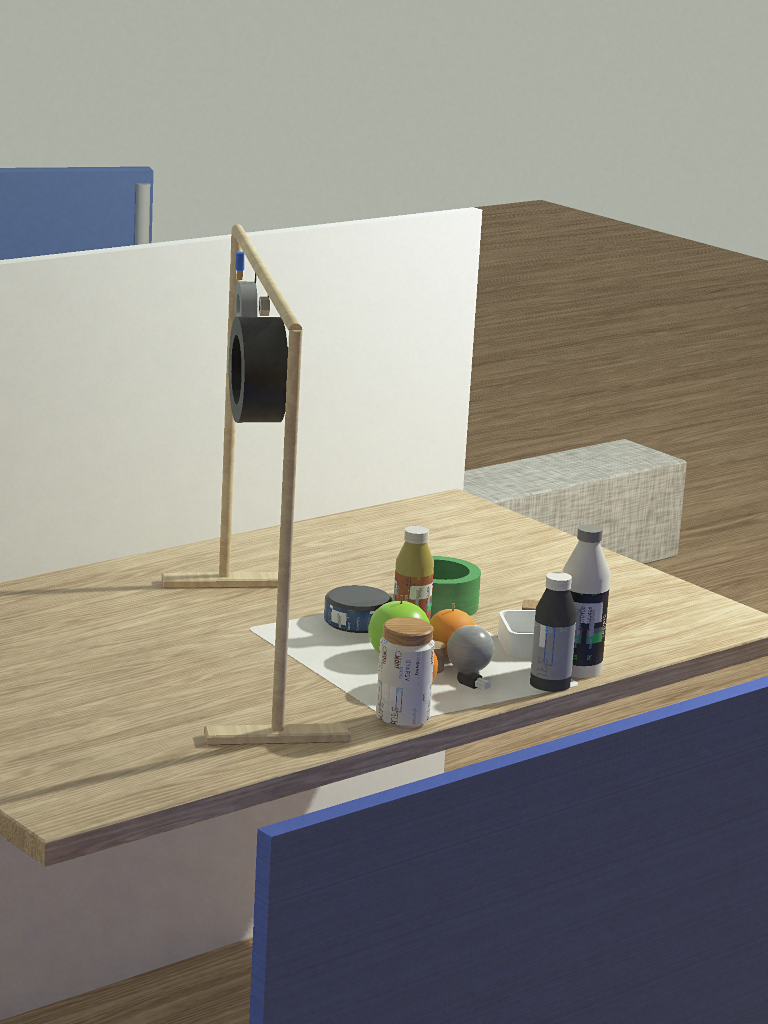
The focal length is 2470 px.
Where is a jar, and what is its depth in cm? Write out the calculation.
Pixel: (405, 672)
Opposite edges: (401, 727), (408, 617)
Size in the image = sqrt((408 - 401)**2 + (727 - 617)**2) = 110 px
Real size ~ 12.5 cm
Distance = focal length * real size / size in the image = 2470 * 12.5 / 110 = 280.7 cm
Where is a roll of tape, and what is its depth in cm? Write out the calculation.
Pixel: (258, 369)
Opposite edges: (258, 317), (258, 422)
Size in the image = 422 - 317 = 105 px
Real size ~ 11.4 cm
Distance = focal length * real size / size in the image = 2470 * 11.4 / 105 = 268.2 cm
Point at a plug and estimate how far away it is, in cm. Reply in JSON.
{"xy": [472, 680], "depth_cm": 291.0}
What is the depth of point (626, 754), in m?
2.425
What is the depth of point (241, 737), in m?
2.720
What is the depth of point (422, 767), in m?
3.773
